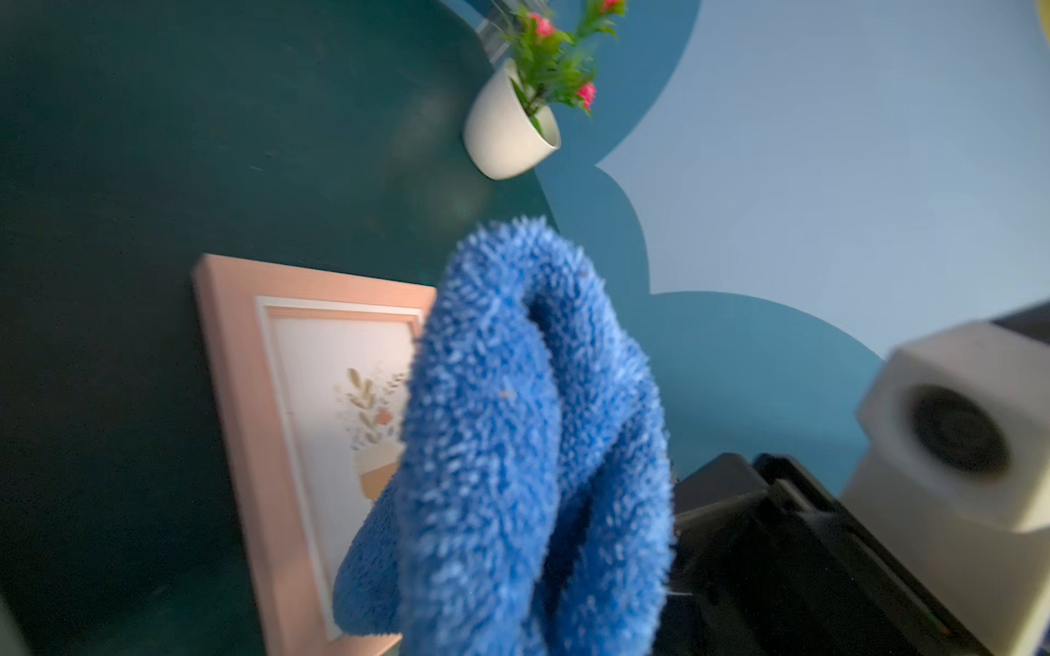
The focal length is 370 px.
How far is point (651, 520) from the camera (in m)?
0.063
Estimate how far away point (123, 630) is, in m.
0.129
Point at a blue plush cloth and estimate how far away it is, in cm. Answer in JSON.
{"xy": [555, 558], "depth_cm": 6.7}
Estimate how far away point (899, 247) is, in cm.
39.5
